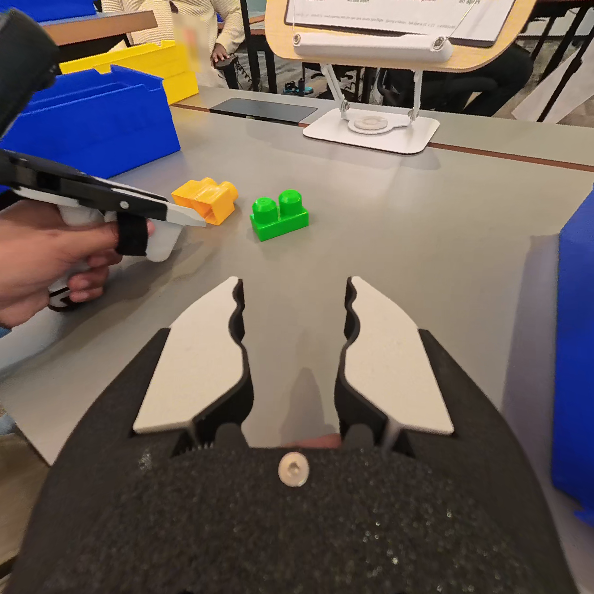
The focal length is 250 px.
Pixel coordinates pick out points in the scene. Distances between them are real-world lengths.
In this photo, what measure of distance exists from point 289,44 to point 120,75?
1.117 ft

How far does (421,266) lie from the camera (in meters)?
0.255

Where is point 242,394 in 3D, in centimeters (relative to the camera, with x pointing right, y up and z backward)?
(-1.5, -2.7, -7.0)

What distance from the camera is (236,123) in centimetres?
54.3

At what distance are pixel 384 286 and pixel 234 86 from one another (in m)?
1.683

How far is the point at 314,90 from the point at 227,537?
154.88 inches

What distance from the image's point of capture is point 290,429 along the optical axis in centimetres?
17.0

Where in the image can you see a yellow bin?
(151, 67)

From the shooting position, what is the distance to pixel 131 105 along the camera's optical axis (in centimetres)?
37.7

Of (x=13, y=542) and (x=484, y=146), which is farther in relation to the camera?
(x=484, y=146)

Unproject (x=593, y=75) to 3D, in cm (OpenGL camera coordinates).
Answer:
(172.1, 128.3, -144.6)

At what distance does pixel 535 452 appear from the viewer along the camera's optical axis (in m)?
0.154

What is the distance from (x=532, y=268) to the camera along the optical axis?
0.245 meters

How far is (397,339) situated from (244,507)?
6.5 centimetres

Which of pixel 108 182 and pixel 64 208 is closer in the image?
pixel 64 208

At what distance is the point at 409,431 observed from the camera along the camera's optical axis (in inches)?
2.37

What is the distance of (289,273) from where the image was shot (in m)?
0.261

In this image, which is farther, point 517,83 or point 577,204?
point 517,83
